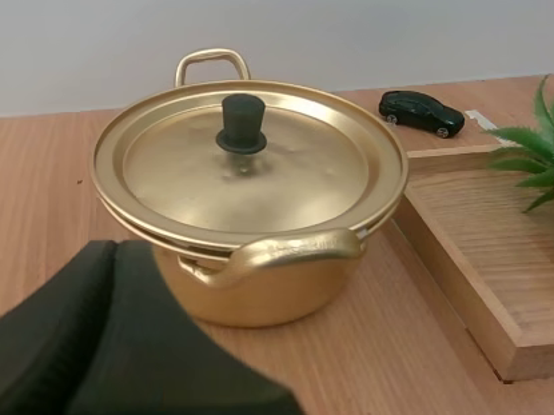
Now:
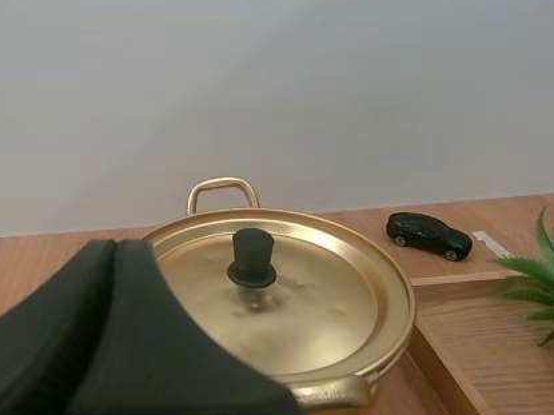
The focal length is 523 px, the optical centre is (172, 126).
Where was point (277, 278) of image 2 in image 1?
[267, 144]
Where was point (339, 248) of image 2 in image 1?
[332, 119]
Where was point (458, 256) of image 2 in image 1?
[449, 133]
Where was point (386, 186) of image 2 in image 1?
[381, 65]
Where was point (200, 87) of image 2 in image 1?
out of view
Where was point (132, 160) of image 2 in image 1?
[118, 37]
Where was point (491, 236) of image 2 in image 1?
[484, 115]
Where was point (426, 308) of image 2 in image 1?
[415, 180]
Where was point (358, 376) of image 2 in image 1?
[348, 231]
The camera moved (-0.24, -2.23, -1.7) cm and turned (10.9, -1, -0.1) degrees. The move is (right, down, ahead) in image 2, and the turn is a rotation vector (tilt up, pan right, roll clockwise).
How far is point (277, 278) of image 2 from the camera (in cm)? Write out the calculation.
Same point in image 1: (267, 144)
Lens distortion: small
Corrected for the turn = (267, 144) rotated by (-10.9, 1, 0.1) degrees = (279, 246)
Shift in y = 246 − 278 = -32 px
Pixels from centre = 246 − 126 = 120 px
Depth = (focal length × move down − pixels from centre × move ahead) ÷ shift = (523 × (-2.23) − 120 × (-1.7)) ÷ (-32) = (-1166.29 − (-204)) ÷ (-32) = -962.29 ÷ (-32) = 30.1 cm
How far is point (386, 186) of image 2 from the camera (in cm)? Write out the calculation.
Same point in image 1: (381, 65)
Lens distortion: small
Corrected for the turn = (381, 65) rotated by (-10.9, 1, 0.1) degrees = (391, 165)
Shift in y = 165 − 186 = -21 px
Pixels from centre = 165 − 126 = 39 px
Depth = (focal length × move down − pixels from centre × move ahead) ÷ shift = (523 × (-2.23) − 39 × (-1.7)) ÷ (-21) = (-1166.29 − (-66.3)) ÷ (-21) = -1099.99 ÷ (-21) = 52.4 cm
